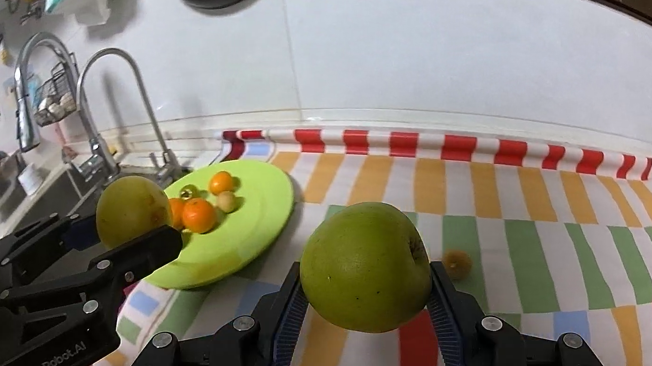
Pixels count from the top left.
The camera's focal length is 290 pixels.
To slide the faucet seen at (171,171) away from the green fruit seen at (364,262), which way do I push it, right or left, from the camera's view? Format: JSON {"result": "left"}
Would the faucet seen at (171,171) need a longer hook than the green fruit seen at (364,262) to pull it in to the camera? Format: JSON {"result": "yes"}
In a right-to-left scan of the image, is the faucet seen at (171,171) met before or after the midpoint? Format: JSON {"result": "after"}
